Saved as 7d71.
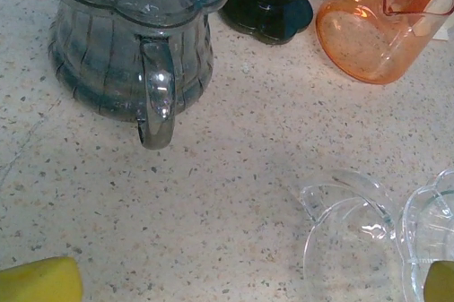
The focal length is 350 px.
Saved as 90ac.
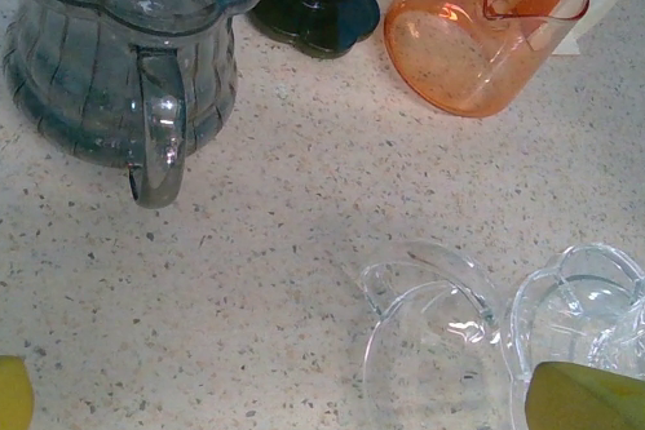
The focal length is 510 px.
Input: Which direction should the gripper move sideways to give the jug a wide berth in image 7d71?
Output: left
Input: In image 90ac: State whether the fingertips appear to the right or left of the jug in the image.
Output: left
